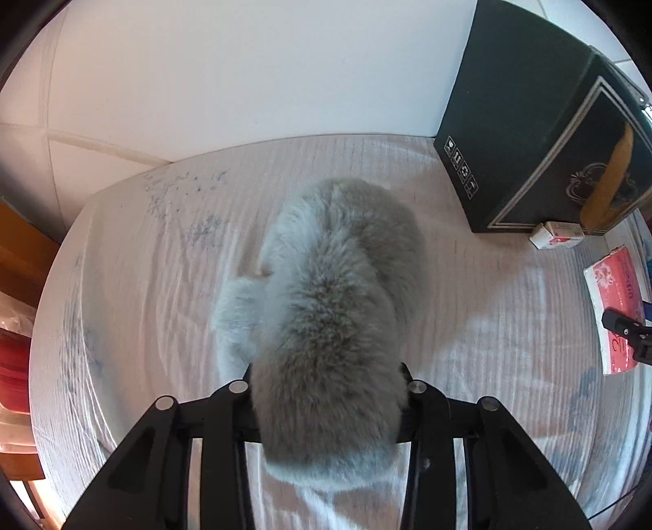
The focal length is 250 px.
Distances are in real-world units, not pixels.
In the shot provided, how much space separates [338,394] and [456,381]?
0.12 meters

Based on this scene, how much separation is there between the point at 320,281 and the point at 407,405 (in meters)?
0.06

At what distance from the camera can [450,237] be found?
7.21 inches

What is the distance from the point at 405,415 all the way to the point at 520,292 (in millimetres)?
167

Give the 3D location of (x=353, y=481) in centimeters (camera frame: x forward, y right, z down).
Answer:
(6.2, 1.0, 6.8)

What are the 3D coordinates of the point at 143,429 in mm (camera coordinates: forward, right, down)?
(51, -56, 48)

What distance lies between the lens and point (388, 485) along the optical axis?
0.12m

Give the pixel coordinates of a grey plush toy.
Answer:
(330, 310)

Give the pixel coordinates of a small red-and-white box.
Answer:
[556,234]

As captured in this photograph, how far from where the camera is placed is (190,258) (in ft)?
0.61

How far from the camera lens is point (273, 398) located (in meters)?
0.08

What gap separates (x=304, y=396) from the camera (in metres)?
0.07

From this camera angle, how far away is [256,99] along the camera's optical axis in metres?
0.20

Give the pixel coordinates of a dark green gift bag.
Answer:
(529,134)

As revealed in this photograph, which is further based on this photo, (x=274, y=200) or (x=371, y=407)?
(x=274, y=200)

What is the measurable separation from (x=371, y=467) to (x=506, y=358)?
14.9cm

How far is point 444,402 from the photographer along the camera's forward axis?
7.0 cm

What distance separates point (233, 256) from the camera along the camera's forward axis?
0.18m

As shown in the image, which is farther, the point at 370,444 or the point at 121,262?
the point at 121,262
